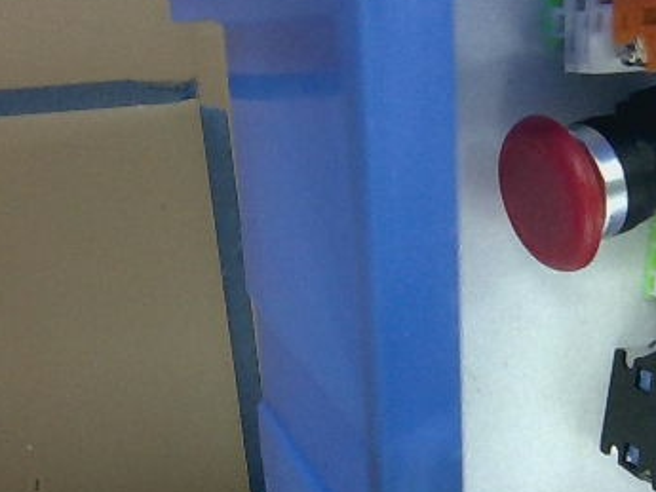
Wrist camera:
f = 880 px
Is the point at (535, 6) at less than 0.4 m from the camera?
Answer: yes
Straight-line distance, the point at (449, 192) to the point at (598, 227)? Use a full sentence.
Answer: The point at (449, 192) and the point at (598, 227) sit about 0.147 m from each other.
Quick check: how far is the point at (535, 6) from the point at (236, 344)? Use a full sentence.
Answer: distance from the point at (535, 6) to the point at (236, 344) is roughly 0.175 m
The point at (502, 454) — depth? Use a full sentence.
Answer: The distance between the camera and the point at (502, 454) comes out to 0.306 m.
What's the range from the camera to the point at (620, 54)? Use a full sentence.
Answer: The estimated depth of the point at (620, 54) from the camera is 0.243 m.
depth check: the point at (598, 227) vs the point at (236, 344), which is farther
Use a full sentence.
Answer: Between the point at (598, 227) and the point at (236, 344), the more distant from the lens is the point at (236, 344).
